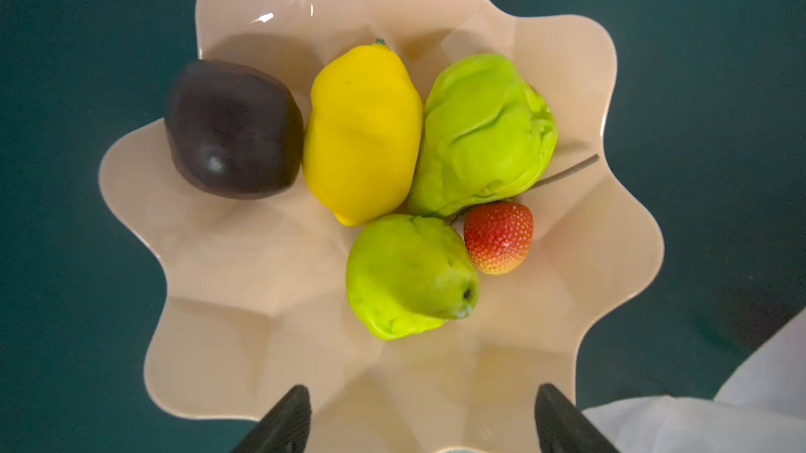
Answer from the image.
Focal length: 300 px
Query: In the camera's image, would moving the yellow lemon straight to the right head it toward the strawberry @ [498, 237]?
Result: yes
Query: If the gripper moves left in the camera's view, relative to the strawberry @ [498, 237] is it heading toward it or away from it?
Result: away from it
Query: If this photo were rotated a quarter turn anticlockwise, which part would the peach scalloped bowl @ [240, 348] end up in, top or bottom?
Result: bottom
